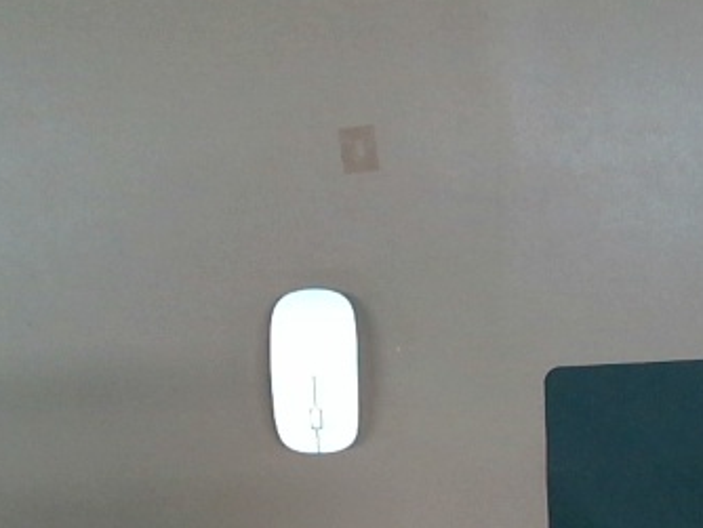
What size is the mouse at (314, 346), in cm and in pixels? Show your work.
Physical size ≈ 11.2 cm
Opposite edges: (314, 289), (314, 453)
Size in pixels = 453 − 289 = 164 px
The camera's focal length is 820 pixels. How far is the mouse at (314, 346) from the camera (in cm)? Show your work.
Depth = focal length × physical size ÷ size in pixels = 820 × 11.2 ÷ 164 = 56.0 cm
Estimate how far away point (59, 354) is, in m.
0.56
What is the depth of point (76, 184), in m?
0.54
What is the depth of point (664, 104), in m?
0.55
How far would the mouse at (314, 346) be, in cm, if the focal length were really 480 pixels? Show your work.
Depth = focal length × physical size ÷ size in pixels = 480 × 11.2 ÷ 164 = 32.8 cm
